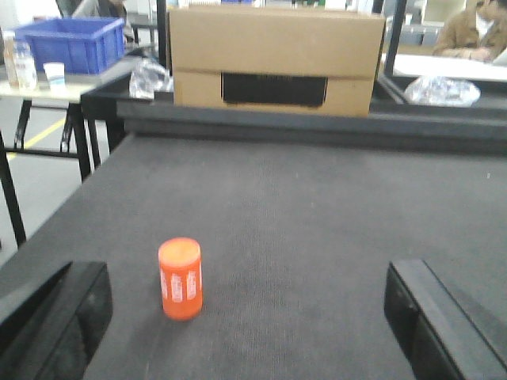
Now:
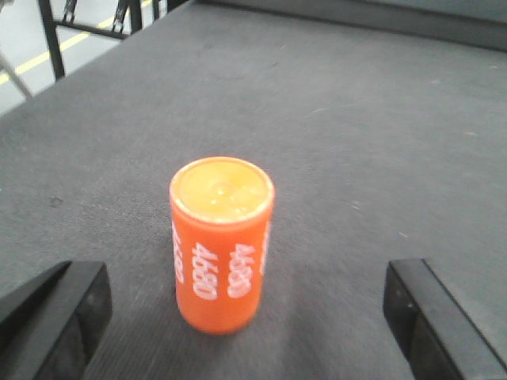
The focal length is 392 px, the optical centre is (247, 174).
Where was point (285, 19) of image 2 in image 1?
[202, 142]
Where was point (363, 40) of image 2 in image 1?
[252, 151]
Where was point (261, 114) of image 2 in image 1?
[194, 209]
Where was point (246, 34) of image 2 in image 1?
[178, 157]
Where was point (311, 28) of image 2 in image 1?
[219, 146]
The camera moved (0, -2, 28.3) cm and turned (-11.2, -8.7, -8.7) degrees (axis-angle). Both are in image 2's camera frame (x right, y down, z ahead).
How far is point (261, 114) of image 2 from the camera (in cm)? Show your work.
Match in image 1: (194, 209)
Lens distortion: small
Without the rotation = (194, 209) rotated by (11.2, 8.7, 8.7) degrees = (255, 128)
Parallax in y = 128 - 114 = 14 px
Pixels from centre = 128 - 174 = -46 px
Depth = (focal length * move down - pixels from centre * move ahead) / parallax = (392 * (-2) - (-46) * 28.3) / 14 = (-784 - (-1301.8)) / 14 = 517.8 / 14 = 37.0 cm
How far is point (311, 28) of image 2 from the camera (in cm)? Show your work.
Match in image 1: (219, 146)
Lens distortion: small
Without the rotation = (219, 146) rotated by (11.2, 8.7, 8.7) degrees = (289, 67)
Parallax in y = 67 - 28 = 39 px
Pixels from centre = 67 - 174 = -107 px
Depth = (focal length * move down - pixels from centre * move ahead) / parallax = (392 * (-2) - (-107) * 28.3) / 39 = (-784 - (-3028.1)) / 39 = 2244.1 / 39 = 57.5 cm
